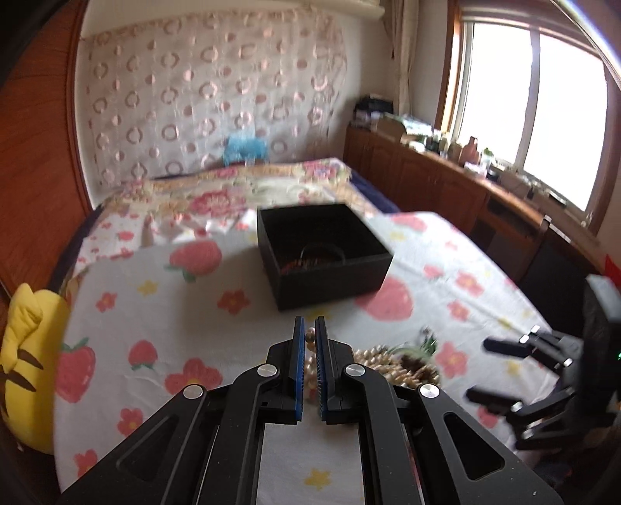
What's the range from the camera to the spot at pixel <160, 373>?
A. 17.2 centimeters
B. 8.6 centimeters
A

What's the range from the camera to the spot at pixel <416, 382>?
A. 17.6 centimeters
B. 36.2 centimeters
A

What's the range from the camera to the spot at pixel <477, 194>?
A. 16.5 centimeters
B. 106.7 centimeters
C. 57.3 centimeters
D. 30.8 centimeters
B

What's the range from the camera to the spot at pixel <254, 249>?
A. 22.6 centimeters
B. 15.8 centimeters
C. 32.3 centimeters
C

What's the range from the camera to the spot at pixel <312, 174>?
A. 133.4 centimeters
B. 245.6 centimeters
A

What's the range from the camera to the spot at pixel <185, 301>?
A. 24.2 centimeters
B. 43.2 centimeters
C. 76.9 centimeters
A

